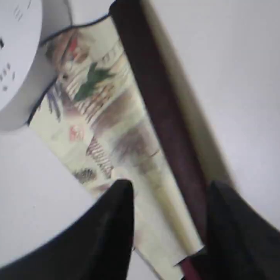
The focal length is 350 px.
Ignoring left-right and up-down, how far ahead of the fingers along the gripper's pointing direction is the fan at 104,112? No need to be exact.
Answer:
14cm
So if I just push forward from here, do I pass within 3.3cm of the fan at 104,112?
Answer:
Nope
